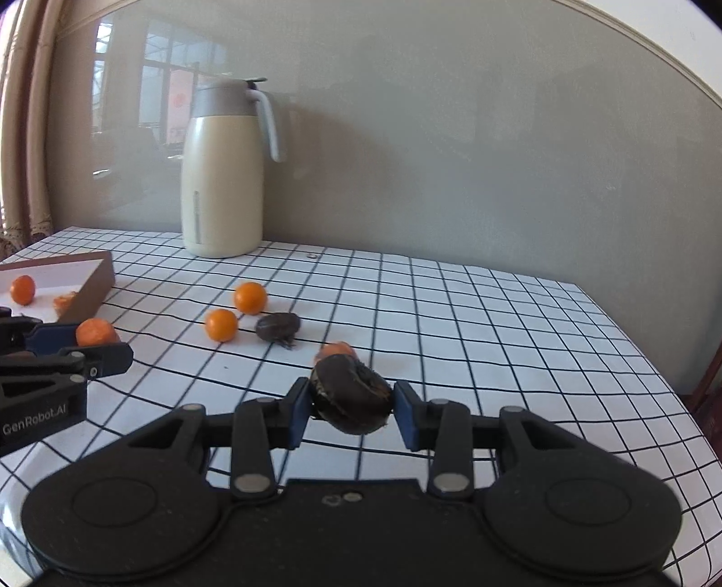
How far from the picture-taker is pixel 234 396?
242 mm

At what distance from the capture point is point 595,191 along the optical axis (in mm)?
501

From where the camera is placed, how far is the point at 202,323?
32.8 centimetres

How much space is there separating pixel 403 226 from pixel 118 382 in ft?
1.58

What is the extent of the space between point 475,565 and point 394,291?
0.41 m

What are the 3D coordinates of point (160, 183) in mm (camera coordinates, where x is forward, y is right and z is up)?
(572, -404, 228)

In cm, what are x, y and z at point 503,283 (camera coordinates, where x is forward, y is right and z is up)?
(51.9, 23.3, 1.7)

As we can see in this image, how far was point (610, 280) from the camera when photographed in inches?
22.04

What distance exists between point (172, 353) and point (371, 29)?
55.8 centimetres

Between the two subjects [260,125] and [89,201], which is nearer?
[260,125]

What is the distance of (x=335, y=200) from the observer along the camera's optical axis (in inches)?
22.20

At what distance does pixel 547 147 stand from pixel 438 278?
31.5 cm

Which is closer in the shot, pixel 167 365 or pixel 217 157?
pixel 167 365

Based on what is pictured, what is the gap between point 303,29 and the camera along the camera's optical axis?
0.44m

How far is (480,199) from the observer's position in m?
0.54

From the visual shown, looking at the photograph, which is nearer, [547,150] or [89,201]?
[547,150]

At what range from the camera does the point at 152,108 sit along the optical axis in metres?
0.51

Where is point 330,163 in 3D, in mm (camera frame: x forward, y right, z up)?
(539, -51, 220)

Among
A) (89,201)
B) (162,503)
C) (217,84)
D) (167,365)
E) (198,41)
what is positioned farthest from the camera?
(89,201)

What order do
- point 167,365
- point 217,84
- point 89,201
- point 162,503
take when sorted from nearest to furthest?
point 162,503, point 167,365, point 217,84, point 89,201

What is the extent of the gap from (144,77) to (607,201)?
952 mm

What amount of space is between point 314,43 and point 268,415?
0.59 m

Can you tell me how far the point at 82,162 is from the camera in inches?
21.84
